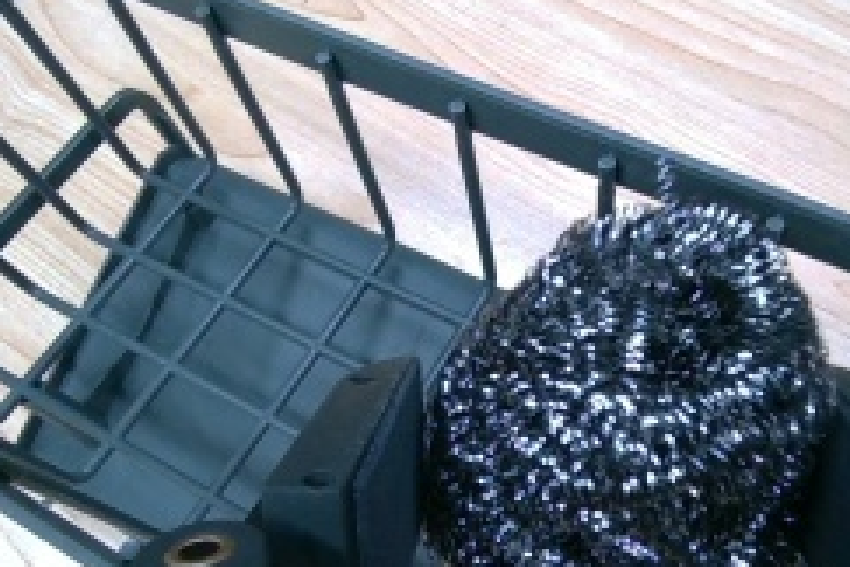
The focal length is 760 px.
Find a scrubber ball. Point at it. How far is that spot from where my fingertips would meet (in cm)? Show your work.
Where the fingertips would meet: pixel (601, 436), depth: about 11.2 cm
Scrubber ball: pixel (638, 400), depth: about 8.2 cm
Forward = object depth - fingertip depth = 8.2 - 11.2 = -3.0 cm
Right of the fingertips: about 0.2 cm
Down from the fingertips: about -0.6 cm
Total distance = sqrt(forward^2 + right^2 + down^2) = sqrt((-3.0)^2 + 0.2^2 + (-0.6)^2) = 3.1 cm
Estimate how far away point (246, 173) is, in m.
0.249
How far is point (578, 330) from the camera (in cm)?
8.7
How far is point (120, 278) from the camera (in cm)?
18.1
